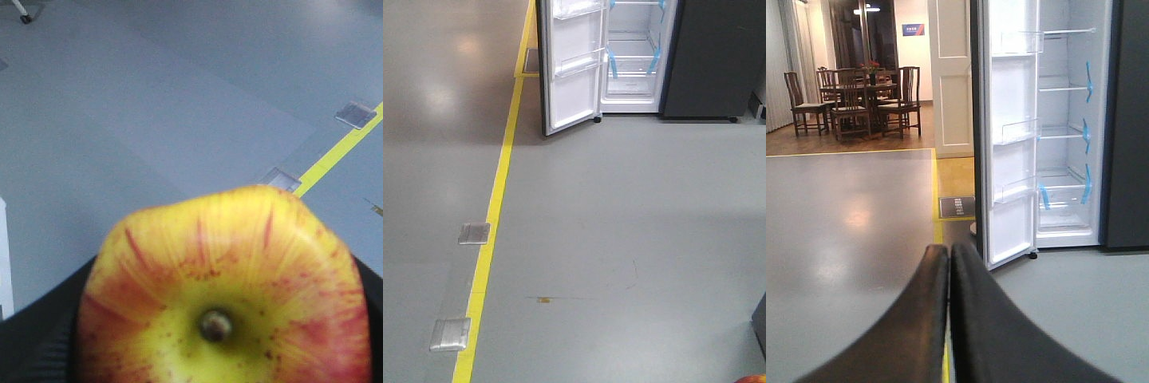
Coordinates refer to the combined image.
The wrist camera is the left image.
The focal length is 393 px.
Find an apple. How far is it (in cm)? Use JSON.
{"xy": [227, 295], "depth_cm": 8.6}
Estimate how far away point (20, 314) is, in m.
0.08
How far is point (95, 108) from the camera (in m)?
1.78
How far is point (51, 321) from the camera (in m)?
0.08
